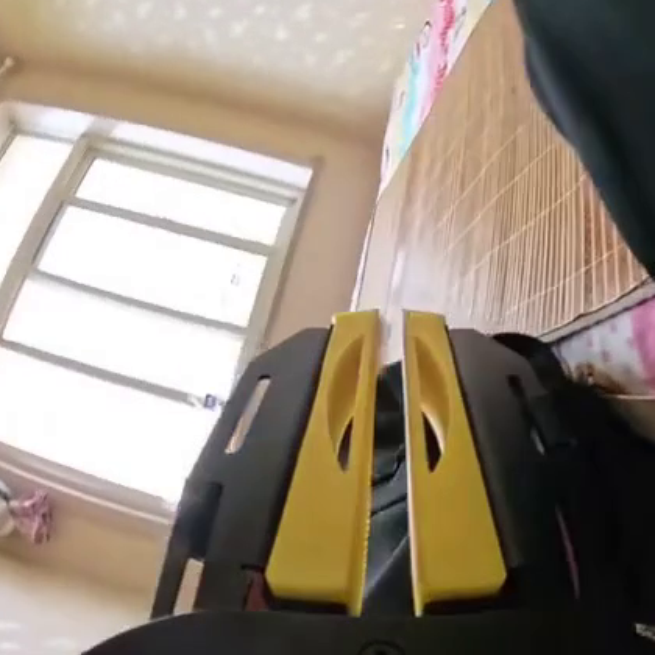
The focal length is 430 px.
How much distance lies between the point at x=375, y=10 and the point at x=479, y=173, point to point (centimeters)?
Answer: 157.2 centimeters
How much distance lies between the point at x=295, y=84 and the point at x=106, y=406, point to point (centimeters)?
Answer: 198.3 centimeters
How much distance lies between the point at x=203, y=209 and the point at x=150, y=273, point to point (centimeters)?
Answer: 50.6 centimeters
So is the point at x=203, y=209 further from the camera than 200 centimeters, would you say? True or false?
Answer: true
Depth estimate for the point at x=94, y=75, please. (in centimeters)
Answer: 240.6 centimeters
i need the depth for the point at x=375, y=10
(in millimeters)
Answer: 1701 millimeters
